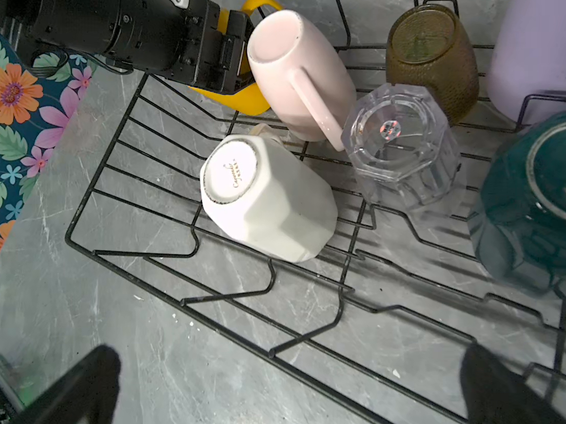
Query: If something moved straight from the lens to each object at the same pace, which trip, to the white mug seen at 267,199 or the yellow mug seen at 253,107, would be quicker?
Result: the white mug
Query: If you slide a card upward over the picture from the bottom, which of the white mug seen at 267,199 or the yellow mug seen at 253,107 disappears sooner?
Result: the white mug
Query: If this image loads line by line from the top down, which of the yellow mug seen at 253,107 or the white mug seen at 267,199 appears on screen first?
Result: the yellow mug
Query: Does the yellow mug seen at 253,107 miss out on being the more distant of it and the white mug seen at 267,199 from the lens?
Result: no
